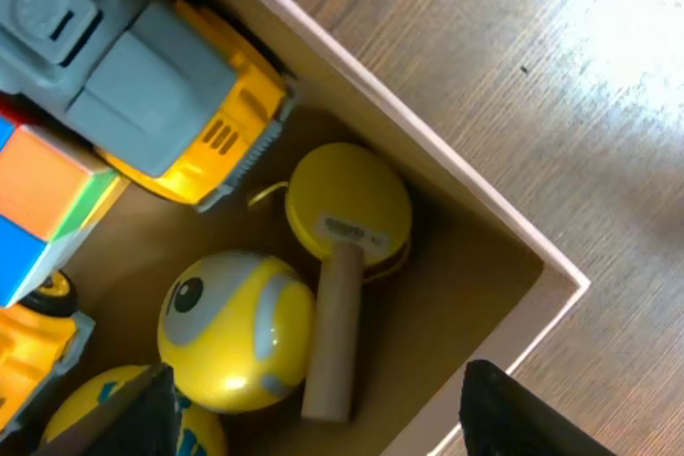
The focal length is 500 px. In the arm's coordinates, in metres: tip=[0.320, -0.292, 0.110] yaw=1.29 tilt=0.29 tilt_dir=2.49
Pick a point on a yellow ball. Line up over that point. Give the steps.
Yellow ball: pixel (236, 311)
Where the gripper would land: (296, 265)
Error right in the image ≈ -0.020 m
Error up in the image ≈ -0.011 m
Image right, in the arm's axes = (cos(yaw), sin(yaw)) = (cos(1.29), sin(1.29)) = (0.277, 0.961)
Image up, in the arm's axes = (-sin(yaw), cos(yaw)) = (-0.961, 0.277)
Move = error right * image right + error up * image up = -0.020 * (0.277, 0.961) + (-0.011) * (-0.961, 0.277) = (0.005, -0.022) m
New position = tip + move = (0.320, -0.292) + (0.005, -0.022) = (0.325, -0.314) m
Distance to move = sqrt(0.005^2 + (-0.022)^2) = 0.023 m
Lined up to begin with (within 0.02 m)? 0.023 >= 0.02, so no
